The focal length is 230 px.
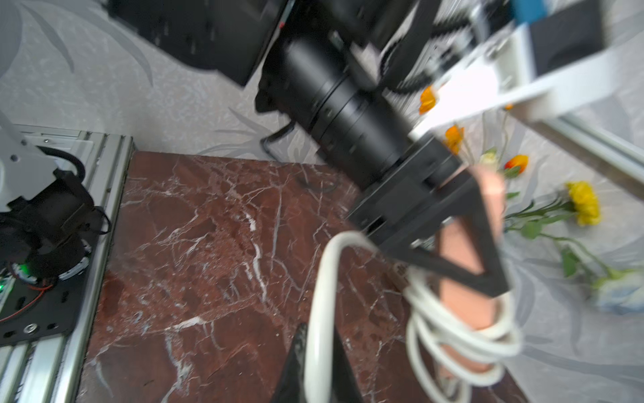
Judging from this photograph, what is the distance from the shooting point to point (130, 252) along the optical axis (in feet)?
1.235

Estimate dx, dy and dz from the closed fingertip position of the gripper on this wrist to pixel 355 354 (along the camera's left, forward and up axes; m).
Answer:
(-0.071, 0.305, -0.200)

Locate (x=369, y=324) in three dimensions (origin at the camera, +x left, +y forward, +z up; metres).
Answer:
(-0.108, 0.448, -0.224)

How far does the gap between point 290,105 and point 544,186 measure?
573 millimetres

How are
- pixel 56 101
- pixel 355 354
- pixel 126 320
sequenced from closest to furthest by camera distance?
pixel 126 320
pixel 355 354
pixel 56 101

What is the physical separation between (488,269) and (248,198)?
0.494 meters

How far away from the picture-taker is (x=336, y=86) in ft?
0.460

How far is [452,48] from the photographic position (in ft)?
0.445

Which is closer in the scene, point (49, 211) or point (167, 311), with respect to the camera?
point (49, 211)

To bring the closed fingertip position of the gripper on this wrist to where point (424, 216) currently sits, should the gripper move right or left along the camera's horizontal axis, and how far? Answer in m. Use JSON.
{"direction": "right", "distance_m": 0.061}

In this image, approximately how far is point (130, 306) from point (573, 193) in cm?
72.7

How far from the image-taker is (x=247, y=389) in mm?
317

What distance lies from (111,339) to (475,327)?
41.6 centimetres

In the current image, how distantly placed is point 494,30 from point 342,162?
0.108 metres

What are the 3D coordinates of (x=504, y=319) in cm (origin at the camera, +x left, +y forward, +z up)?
(-12.0, 14.2, -6.9)

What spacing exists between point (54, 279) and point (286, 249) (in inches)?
13.61

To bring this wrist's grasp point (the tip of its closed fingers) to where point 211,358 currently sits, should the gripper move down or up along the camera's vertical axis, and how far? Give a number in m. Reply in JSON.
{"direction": "down", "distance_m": 0.157}

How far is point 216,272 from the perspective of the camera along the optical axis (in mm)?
406

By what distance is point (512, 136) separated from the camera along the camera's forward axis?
502mm

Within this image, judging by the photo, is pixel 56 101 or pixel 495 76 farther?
pixel 56 101

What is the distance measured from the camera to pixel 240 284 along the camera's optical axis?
1.342 ft

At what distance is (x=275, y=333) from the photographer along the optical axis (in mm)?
376

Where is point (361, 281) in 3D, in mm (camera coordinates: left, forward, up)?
(-105, 510, -165)

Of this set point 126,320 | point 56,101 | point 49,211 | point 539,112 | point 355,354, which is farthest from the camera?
point 56,101

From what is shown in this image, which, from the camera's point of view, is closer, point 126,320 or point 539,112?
point 539,112

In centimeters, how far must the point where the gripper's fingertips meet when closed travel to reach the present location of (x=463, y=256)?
10.5

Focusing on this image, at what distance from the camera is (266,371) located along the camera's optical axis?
33.8 cm
